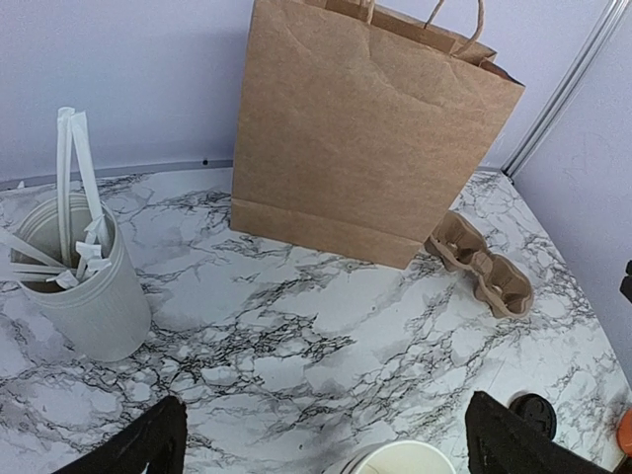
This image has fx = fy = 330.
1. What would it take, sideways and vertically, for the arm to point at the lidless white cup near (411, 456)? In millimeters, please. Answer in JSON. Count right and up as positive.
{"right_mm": 66, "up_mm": -147}
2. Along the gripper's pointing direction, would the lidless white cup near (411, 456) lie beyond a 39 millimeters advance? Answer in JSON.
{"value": true}
